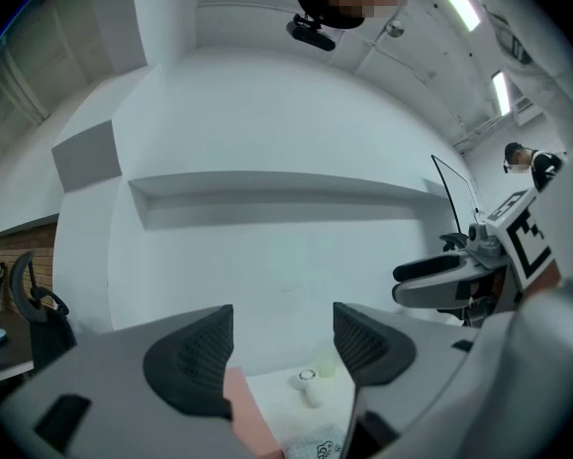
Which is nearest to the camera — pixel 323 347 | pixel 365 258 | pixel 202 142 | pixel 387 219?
pixel 202 142

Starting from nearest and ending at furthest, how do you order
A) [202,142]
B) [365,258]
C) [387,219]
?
[202,142] → [365,258] → [387,219]

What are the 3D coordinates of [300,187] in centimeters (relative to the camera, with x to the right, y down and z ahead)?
(6.3, -18.9, 66.1)

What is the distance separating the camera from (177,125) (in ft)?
1.596

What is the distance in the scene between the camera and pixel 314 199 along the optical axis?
2.413ft

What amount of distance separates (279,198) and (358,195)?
45.8 cm

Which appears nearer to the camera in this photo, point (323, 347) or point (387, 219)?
point (323, 347)

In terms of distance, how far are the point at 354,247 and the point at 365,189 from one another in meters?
0.311

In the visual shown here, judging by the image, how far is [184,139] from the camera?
1.566 feet

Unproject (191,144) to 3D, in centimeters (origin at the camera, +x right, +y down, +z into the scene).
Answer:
(-37.0, -33.5, 47.9)

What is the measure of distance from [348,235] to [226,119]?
80.6cm

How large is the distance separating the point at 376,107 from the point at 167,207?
171.2 cm

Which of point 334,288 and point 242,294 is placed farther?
point 334,288

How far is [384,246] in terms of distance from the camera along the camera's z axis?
0.780 m

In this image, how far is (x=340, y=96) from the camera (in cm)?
86.6

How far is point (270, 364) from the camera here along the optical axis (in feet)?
1.588

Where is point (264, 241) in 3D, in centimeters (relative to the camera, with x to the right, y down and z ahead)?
(-9.2, 5.0, 62.1)

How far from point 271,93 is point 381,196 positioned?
3.024ft

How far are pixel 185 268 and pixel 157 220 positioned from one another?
25.0 centimetres

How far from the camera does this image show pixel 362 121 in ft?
2.686

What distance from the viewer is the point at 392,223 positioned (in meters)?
0.843

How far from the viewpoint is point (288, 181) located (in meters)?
0.600

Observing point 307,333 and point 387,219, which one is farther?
point 387,219
